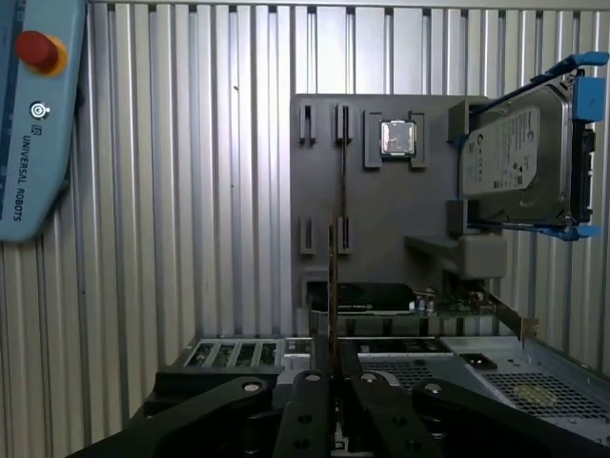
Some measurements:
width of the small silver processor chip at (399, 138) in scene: 3.3 cm
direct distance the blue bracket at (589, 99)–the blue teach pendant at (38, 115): 43.3 cm
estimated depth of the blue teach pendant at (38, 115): 33.9 cm
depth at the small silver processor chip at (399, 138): 36.7 cm
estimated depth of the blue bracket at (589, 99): 23.0 cm
